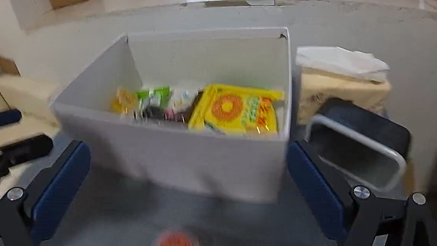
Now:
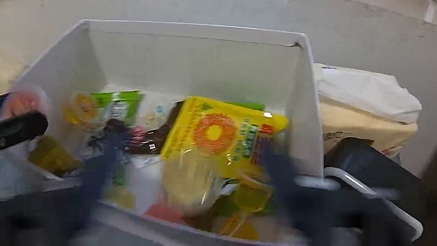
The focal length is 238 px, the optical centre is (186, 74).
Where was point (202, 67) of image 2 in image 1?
[216, 62]
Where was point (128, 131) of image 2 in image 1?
[163, 113]
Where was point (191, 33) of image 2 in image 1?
[205, 36]
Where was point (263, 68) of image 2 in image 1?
[261, 58]
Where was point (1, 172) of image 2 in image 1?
[50, 157]
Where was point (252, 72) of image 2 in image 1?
[253, 62]
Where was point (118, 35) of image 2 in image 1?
[151, 43]
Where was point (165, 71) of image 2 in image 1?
[188, 69]
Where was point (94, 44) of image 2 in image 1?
[132, 53]
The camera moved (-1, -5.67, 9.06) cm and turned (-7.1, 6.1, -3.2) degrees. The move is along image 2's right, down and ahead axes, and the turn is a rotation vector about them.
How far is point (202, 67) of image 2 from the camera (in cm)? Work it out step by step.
Same point in image 1: (216, 62)
Lens distortion: small
With the camera's turn undone = (216, 62) rotated by (7.1, -6.1, 3.2) degrees = (192, 33)
Shift in y = 33 - 67 = -34 px
Pixels from centre = 33 - 74 = -41 px
Depth = (focal length * move down - pixels from centre * move ahead) / shift = (238 * (-5.67) - (-41) * 9.06) / (-34) = (-1349.46 - (-371.46)) / (-34) = -978 / (-34) = 28.8 cm
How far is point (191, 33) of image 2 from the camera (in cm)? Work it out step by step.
Same point in image 1: (205, 36)
Lens distortion: small
With the camera's turn undone = (205, 36) rotated by (7.1, -6.1, 3.2) degrees = (183, 6)
Shift in y = 6 - 33 = -27 px
Pixels from centre = 6 - 74 = -68 px
Depth = (focal length * move down - pixels from centre * move ahead) / shift = (238 * (-5.67) - (-68) * 9.06) / (-27) = (-1349.46 - (-616.08)) / (-27) = -733.38 / (-27) = 27.2 cm
